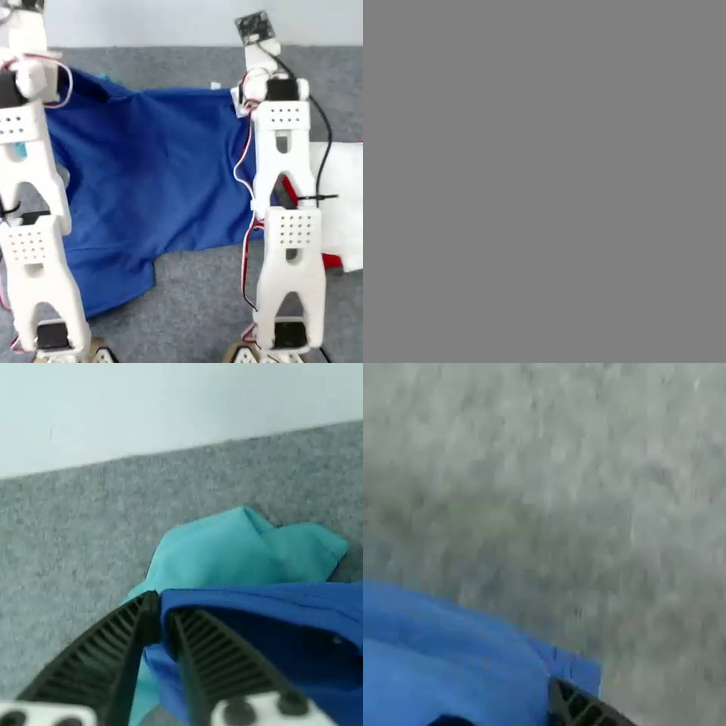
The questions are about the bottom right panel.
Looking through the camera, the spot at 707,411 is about twenty-two centimetres away.
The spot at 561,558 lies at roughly twenty centimetres from the camera.
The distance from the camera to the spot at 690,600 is twenty centimetres.
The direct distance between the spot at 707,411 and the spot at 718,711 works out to ten centimetres.
